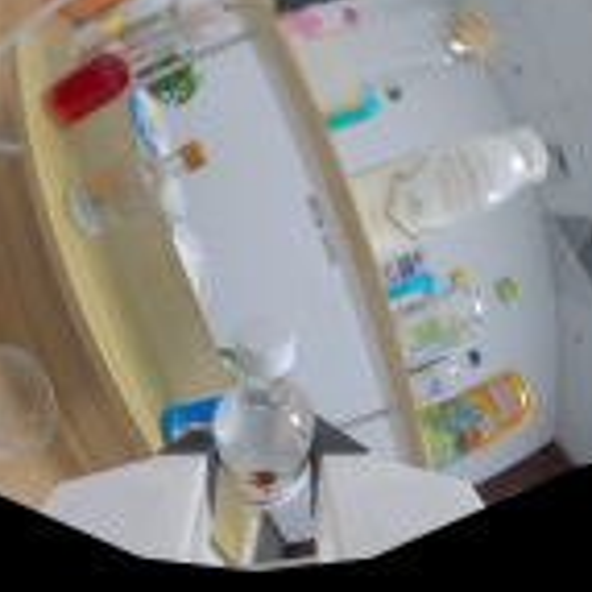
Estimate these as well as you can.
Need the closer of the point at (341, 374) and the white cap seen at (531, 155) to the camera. the white cap seen at (531, 155)
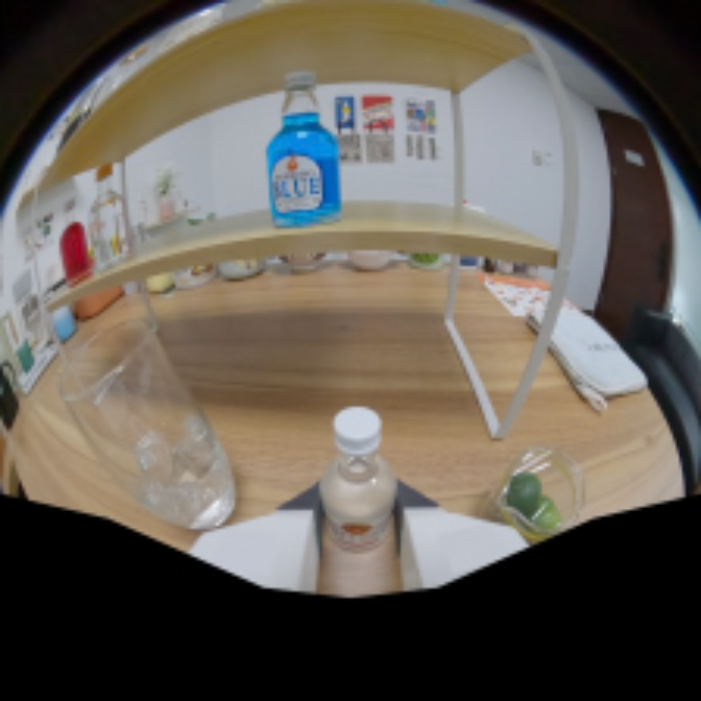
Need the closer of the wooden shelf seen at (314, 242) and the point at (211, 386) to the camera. the wooden shelf seen at (314, 242)
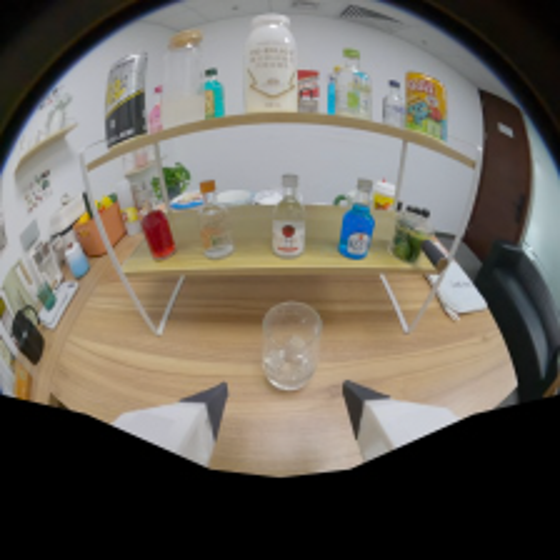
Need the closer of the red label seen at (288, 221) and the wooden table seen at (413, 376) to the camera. the red label
